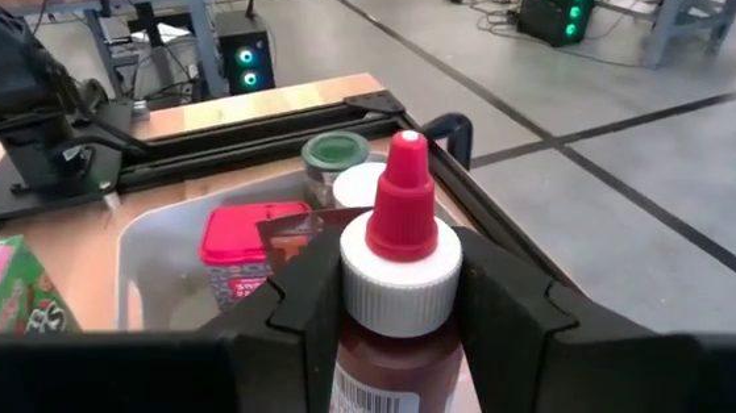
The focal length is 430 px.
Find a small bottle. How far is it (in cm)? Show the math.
Location: (400, 353)
Edge pixels: (343, 269), (459, 276)
Span in pixels = √((459 − 343)² + (276 − 269)²) = 116 px
Actual span ≈ 2.4 cm
Distance from the camera = focal length × actual span ÷ span in pixels = 430 × 2.4 ÷ 116 = 8.9 cm
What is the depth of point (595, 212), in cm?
163.3
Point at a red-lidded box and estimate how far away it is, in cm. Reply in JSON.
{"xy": [233, 254], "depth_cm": 24.5}
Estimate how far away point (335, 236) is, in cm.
9.8
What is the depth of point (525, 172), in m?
1.86
